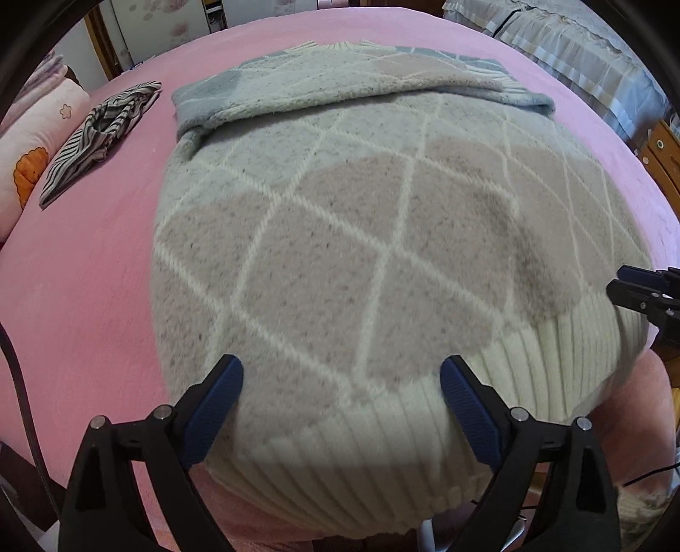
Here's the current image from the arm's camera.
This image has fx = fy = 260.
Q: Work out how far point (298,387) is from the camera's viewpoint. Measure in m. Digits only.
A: 0.099
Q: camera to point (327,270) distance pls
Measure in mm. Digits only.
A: 118
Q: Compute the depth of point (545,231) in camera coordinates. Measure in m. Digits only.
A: 0.122
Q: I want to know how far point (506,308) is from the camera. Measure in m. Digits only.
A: 0.106
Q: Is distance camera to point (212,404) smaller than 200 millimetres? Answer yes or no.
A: Yes.
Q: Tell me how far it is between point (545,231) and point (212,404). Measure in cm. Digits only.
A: 19.4
